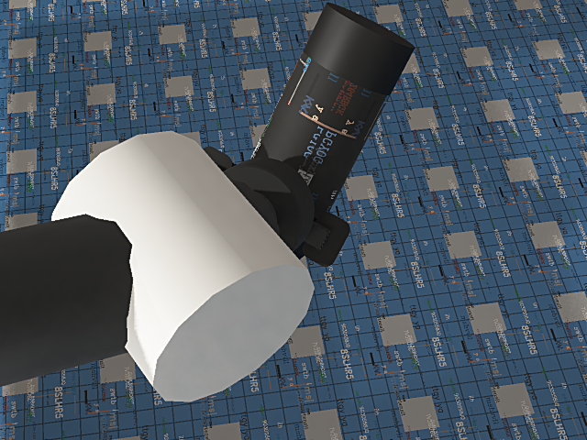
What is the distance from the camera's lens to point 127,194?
21.50 inches

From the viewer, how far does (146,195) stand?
544mm

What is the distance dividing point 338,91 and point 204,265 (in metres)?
0.265

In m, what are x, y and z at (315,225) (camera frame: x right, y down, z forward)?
(0.017, 0.004, 0.742)

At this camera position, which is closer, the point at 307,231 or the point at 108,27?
the point at 307,231

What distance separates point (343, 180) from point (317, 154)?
39mm

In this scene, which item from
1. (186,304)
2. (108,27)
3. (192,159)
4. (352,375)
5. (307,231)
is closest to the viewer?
(186,304)

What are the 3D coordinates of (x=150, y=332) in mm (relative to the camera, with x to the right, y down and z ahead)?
(-74, 59, 520)

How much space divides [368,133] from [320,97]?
5.3 cm

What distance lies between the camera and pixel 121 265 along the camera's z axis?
0.529 m

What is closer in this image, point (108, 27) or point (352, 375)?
point (352, 375)

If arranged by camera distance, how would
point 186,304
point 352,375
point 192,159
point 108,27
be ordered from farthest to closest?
point 108,27, point 352,375, point 192,159, point 186,304

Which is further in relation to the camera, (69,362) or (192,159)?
(192,159)

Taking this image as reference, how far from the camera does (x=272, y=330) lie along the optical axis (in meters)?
0.576

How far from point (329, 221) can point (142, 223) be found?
0.770ft

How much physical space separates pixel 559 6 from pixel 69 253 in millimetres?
2144

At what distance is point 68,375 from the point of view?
1813 millimetres

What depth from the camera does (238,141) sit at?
7.098 ft

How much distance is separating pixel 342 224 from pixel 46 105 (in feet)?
5.275

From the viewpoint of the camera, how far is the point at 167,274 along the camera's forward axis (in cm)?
52.0

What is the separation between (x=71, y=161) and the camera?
2120 millimetres

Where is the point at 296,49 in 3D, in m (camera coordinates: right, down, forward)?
(0.008, -0.399, 2.340)

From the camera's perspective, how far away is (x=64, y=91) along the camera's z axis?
88.42 inches
